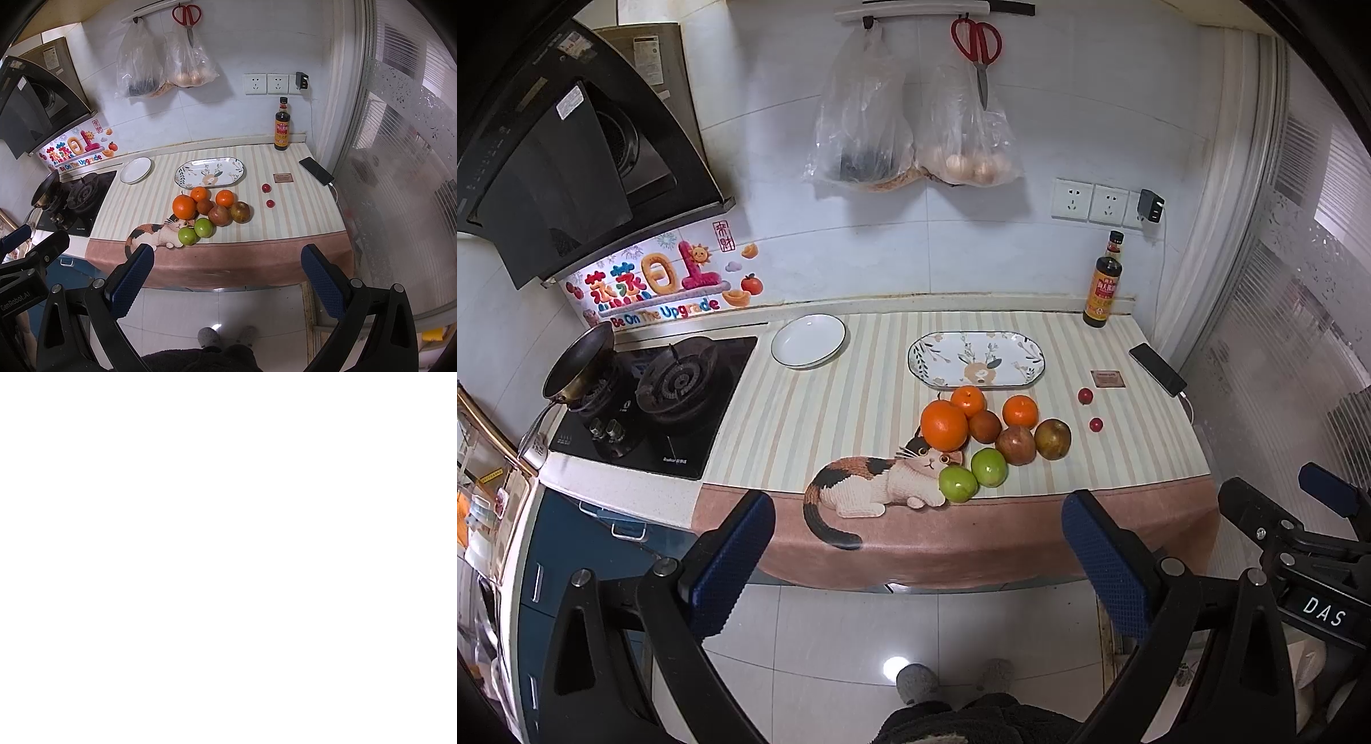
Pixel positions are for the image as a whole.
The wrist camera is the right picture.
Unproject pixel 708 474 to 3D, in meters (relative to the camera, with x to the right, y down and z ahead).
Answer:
(-0.395, 0.164, 0.570)

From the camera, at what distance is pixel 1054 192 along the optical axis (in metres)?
0.598

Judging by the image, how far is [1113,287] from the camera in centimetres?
69.1

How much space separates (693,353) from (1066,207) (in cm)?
93.3

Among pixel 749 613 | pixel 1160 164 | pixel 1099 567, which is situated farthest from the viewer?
pixel 749 613

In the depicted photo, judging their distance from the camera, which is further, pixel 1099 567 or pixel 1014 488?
pixel 1014 488

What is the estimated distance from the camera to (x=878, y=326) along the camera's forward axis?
81.6 centimetres

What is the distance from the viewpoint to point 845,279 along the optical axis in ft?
2.592

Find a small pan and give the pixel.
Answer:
(580, 367)

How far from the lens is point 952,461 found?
57.5 centimetres

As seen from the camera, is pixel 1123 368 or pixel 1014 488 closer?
pixel 1014 488

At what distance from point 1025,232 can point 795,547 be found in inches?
29.72

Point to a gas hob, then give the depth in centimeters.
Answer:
[677,395], 67.5 centimeters

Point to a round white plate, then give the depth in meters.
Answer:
(808, 341), 0.787 meters

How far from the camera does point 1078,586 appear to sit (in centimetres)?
104.9

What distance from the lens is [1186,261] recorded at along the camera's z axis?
57.6 centimetres

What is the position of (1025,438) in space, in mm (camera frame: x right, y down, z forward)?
(170, 78, 525)

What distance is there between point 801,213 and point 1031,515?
725 millimetres

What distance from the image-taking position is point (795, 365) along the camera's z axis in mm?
718

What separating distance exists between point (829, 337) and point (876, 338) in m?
0.111

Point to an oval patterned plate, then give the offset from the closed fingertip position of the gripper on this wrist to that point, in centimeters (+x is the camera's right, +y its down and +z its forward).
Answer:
(975,359), offset (12.3, -9.5, 58.5)
